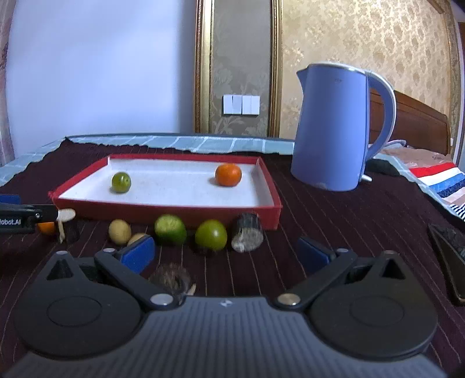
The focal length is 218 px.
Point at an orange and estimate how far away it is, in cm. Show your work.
Position in the image: (228, 175)
Endpoints: (215, 174), (242, 175)
Size in the image = sqrt((242 - 215)**2 + (175 - 174)**2) = 27 px
Actual size ~ 4.4 cm
Distance = focal length * actual size / size in the image = 218 * 4.4 / 27 = 35.5 cm
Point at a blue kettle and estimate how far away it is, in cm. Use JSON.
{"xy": [339, 128], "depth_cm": 33.1}
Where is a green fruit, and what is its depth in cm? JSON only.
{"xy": [121, 182], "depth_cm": 31.9}
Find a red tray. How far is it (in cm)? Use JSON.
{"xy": [165, 209], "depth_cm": 23.8}
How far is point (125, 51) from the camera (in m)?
0.859
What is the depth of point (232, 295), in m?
0.168
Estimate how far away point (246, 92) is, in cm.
94.6
